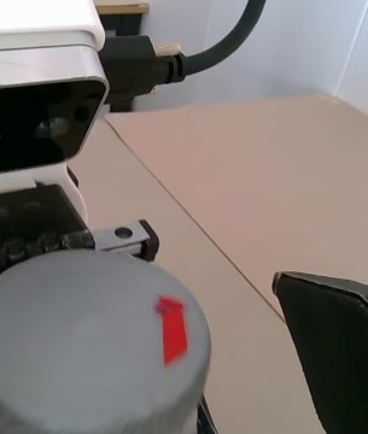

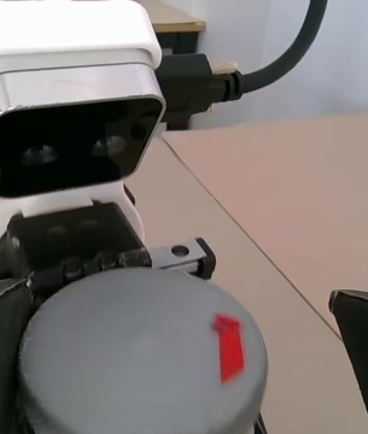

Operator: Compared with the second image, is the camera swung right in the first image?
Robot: yes
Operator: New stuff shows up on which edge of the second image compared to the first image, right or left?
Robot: left
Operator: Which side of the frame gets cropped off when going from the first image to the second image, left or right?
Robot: right
